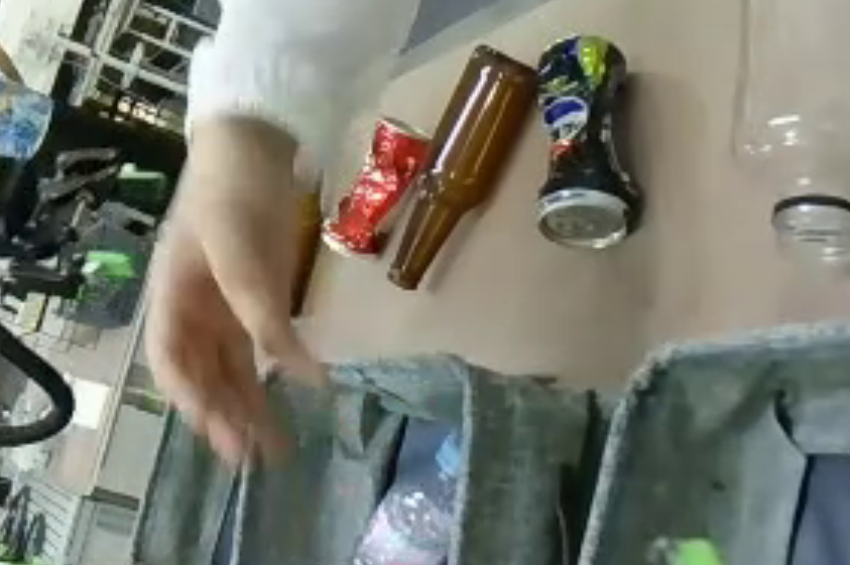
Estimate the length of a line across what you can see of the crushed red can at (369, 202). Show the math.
Physical span ≈ 12.1 cm
Edges: (345, 251), (408, 127)
Apparent span = √((408 − 345)² + (251 − 127)²) = 139 px
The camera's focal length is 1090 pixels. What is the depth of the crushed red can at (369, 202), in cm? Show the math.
Distance from the camera = focal length × physical span ÷ apparent span = 1090 × 12.1 ÷ 139 = 94.9 cm
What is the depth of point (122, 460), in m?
2.489
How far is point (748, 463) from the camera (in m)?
0.464
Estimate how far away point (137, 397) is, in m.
2.501
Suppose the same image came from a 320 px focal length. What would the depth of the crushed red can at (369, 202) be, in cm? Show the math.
Distance from the camera = focal length × physical span ÷ apparent span = 320 × 12.1 ÷ 139 = 27.9 cm
